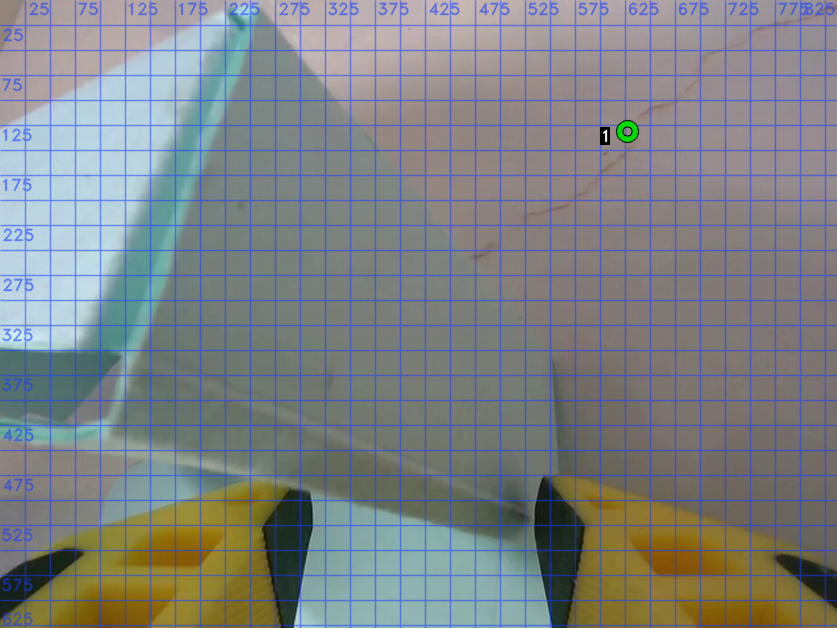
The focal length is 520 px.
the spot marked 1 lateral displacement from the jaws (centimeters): right: 5.2
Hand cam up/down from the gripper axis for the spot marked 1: up
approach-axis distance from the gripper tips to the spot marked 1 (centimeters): 7.0
